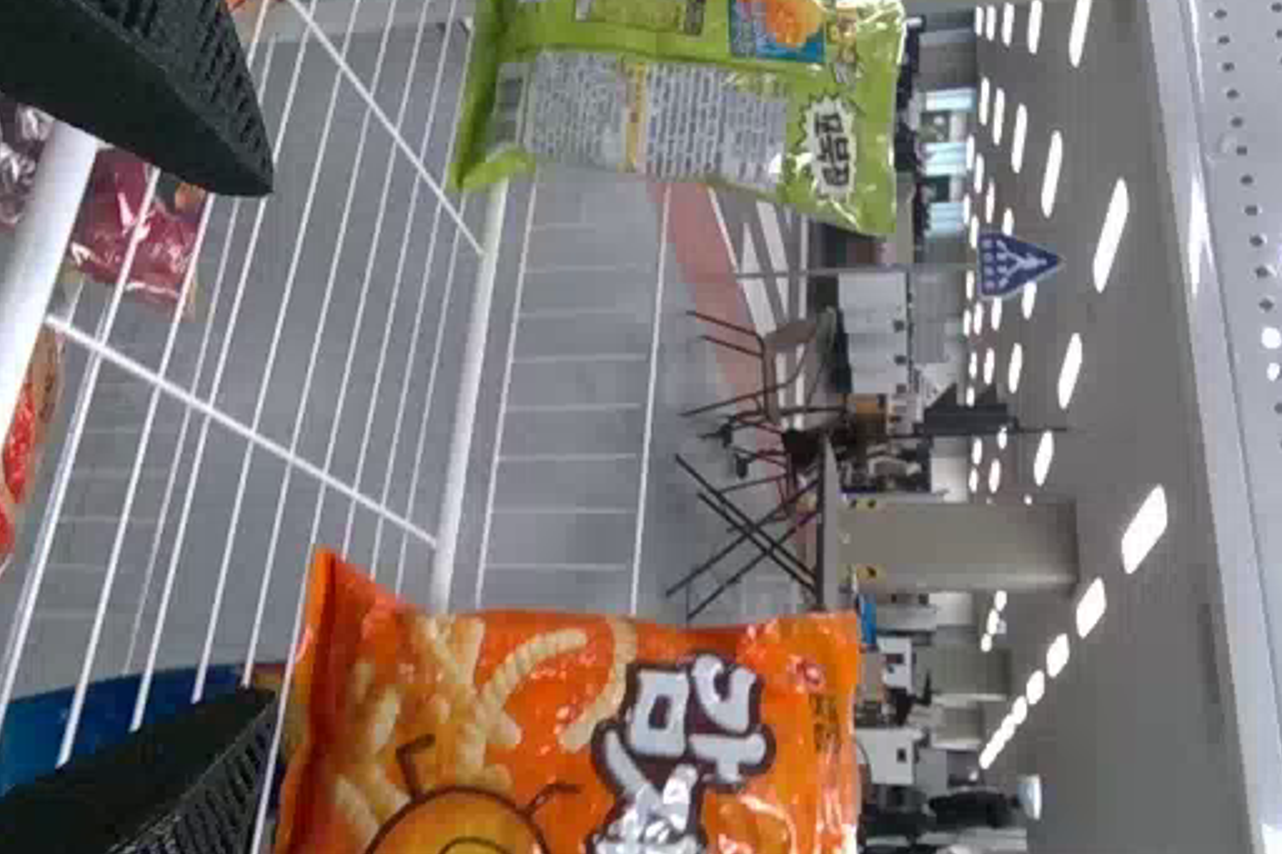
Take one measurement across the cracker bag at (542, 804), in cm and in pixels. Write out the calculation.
True size ≈ 21.8 cm
Endpoints: (288, 773), (853, 842)
Size in the image = √((853 - 288)² + (842 - 773)²) = 569 px
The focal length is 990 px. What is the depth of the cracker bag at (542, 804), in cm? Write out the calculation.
Depth = focal length × true size / size in the image = 990 × 21.8 / 569 = 37.9 cm
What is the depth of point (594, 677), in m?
0.373
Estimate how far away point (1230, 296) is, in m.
0.434
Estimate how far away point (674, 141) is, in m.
0.486
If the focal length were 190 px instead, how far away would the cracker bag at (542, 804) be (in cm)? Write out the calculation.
Depth = focal length × true size / size in the image = 190 × 21.8 / 569 = 7.3 cm
